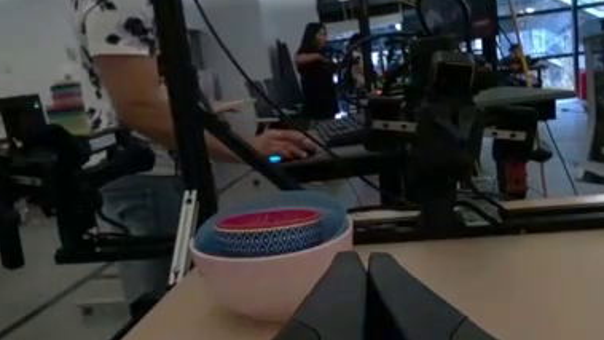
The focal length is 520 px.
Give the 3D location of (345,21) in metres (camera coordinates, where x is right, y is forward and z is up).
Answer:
(0.409, 4.947, 1.406)

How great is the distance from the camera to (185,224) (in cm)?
73.0

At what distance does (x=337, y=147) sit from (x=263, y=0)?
4.00 m

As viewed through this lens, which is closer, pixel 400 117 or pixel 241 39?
pixel 400 117

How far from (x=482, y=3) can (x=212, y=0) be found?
404.0 cm

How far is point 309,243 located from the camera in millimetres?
542

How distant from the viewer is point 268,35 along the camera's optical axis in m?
4.96

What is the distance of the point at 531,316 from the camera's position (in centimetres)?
48.5

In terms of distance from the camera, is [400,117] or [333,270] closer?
[333,270]

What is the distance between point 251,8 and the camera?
4909 millimetres

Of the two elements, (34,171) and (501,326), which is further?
(34,171)

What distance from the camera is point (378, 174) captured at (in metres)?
1.18

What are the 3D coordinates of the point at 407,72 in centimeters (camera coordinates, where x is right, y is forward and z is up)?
(13.6, 66.8, 12.5)

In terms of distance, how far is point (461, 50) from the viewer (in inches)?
25.07

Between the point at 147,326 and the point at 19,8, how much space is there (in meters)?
4.21

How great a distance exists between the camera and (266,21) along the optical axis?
495.3 cm

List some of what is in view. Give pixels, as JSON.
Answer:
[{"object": "person", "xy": [139, 7]}]

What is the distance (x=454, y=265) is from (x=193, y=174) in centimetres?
38.2
